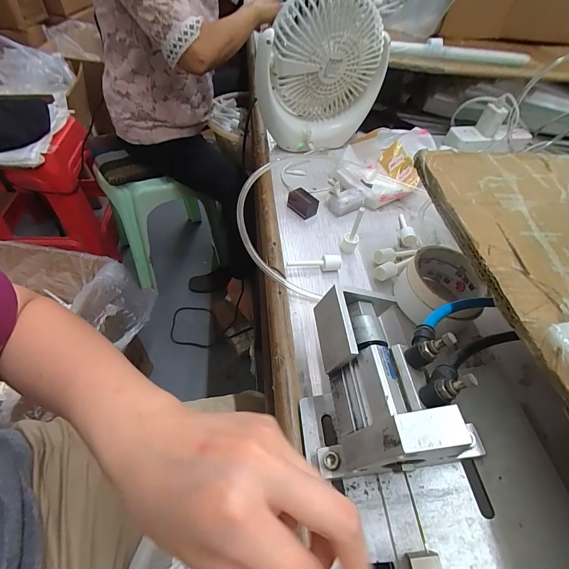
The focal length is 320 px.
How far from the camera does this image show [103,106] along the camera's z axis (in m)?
1.406

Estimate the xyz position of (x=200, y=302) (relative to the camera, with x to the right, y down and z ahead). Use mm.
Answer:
(-311, 65, 1185)

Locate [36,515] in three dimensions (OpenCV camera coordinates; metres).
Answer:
(-0.220, 0.206, 0.286)

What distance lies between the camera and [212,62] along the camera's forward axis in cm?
66.1

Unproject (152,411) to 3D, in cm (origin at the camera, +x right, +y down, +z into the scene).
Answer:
(-7.4, 7.2, 18.0)

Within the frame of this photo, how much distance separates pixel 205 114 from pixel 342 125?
489 millimetres

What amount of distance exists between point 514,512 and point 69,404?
280 mm

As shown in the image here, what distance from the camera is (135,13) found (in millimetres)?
605

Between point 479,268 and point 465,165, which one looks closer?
point 479,268

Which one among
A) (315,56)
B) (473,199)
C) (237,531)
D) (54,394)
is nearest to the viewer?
(237,531)

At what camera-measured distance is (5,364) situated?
239mm

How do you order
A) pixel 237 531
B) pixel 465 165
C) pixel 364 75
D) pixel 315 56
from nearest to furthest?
pixel 237 531 < pixel 465 165 < pixel 315 56 < pixel 364 75

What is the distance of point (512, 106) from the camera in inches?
21.88

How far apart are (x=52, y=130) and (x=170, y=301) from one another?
0.629 metres

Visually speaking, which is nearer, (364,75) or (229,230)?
(364,75)

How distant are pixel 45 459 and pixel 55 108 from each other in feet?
3.592

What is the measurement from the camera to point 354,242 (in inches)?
15.72

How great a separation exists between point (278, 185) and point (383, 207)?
0.532 feet

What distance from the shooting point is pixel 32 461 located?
0.328m

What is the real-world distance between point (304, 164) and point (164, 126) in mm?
478

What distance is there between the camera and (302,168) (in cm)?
52.4

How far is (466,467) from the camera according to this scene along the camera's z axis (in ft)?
0.713

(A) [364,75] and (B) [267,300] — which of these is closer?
(B) [267,300]
